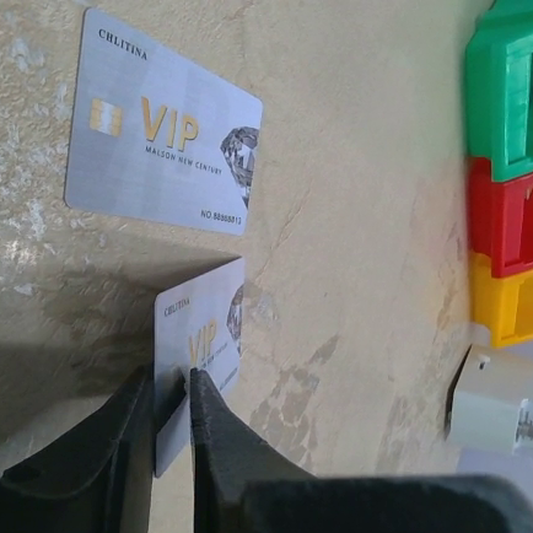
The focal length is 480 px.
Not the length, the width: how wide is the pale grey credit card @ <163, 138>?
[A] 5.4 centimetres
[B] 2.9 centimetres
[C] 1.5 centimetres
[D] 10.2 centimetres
A

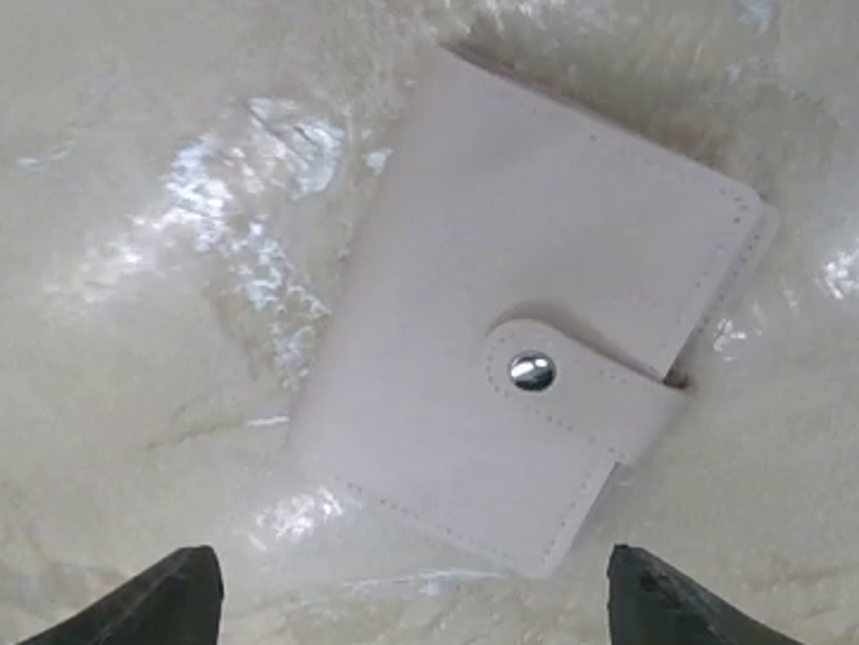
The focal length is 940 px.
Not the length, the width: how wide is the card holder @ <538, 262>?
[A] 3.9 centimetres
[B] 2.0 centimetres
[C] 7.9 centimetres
C

